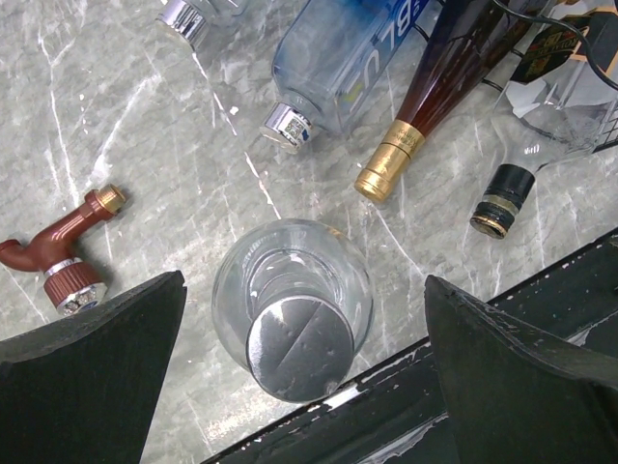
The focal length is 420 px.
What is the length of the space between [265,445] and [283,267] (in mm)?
234

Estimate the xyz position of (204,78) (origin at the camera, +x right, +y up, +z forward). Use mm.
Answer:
(-91, 132, 363)

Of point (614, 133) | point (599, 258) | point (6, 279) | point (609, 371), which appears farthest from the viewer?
point (599, 258)

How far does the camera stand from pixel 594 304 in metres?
0.38

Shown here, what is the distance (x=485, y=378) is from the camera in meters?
0.09

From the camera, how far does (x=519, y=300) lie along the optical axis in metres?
0.37

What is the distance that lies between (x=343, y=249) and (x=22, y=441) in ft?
0.57

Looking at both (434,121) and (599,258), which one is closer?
(434,121)

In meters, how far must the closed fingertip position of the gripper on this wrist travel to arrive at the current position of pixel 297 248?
0.06

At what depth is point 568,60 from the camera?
0.30 metres

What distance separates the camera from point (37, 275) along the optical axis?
350 mm

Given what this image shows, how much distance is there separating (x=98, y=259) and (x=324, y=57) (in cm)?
24.5

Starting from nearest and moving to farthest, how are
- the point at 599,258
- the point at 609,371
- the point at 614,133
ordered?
1. the point at 609,371
2. the point at 614,133
3. the point at 599,258

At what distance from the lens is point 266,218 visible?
1.192 feet

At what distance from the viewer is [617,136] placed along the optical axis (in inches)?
12.24

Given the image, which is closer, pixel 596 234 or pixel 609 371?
pixel 609 371

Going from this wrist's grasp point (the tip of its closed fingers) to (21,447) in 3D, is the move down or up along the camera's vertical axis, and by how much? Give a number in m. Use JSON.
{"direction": "down", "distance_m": 0.018}

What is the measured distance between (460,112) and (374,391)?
26.2 centimetres

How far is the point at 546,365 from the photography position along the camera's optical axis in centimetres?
7.0

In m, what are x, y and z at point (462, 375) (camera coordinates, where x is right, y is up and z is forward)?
(0.041, -0.038, 0.109)

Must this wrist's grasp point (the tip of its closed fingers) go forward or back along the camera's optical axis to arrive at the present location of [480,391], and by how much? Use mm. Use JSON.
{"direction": "back", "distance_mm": 54}

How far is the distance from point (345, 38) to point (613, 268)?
0.32 meters

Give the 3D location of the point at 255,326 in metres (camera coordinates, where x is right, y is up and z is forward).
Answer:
(-0.016, -0.028, 0.125)

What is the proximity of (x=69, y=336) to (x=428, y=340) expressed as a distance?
13.06 inches

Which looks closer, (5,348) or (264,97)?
(5,348)

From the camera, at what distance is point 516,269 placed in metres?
0.38

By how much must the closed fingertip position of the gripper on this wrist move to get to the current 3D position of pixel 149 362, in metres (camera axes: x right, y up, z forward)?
(-0.044, -0.019, -0.029)
